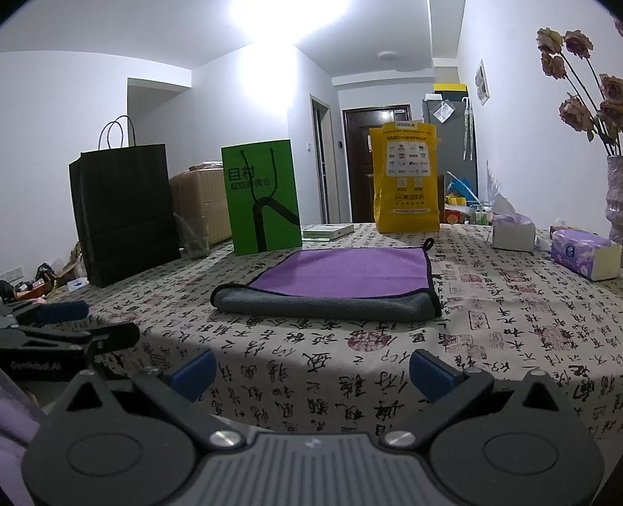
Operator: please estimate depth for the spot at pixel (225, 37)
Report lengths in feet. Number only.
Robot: 8.7
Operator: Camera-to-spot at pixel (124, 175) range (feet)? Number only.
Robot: 2.0
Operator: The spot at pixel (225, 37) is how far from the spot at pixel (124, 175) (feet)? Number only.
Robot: 10.3
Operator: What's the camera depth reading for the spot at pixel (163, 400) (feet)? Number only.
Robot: 0.2
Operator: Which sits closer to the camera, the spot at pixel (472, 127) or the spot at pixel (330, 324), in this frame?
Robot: spot at pixel (330, 324)
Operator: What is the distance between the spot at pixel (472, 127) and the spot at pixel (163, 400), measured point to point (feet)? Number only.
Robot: 11.6
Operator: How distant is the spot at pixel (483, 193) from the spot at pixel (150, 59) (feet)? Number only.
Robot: 13.1
